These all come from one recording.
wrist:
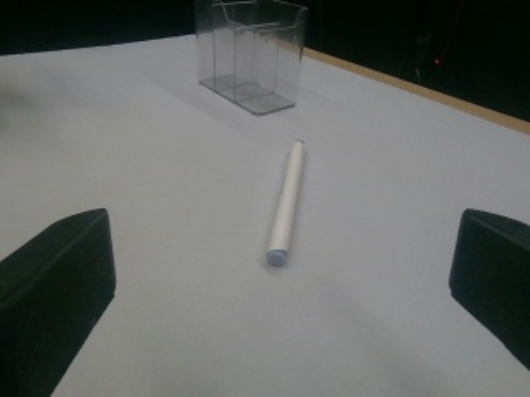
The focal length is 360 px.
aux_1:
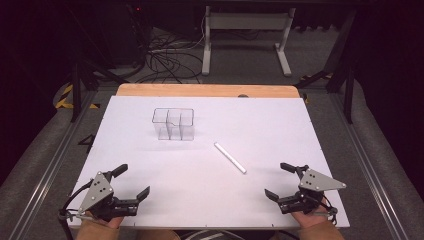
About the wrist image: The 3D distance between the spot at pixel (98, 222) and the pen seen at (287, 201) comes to 17.3 cm.
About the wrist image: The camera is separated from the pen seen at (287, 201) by 24.5 cm.
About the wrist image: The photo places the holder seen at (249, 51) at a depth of 35.9 cm.
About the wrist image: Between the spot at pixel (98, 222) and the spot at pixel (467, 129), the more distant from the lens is the spot at pixel (467, 129).
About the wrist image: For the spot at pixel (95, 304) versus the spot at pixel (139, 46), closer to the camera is the spot at pixel (95, 304).
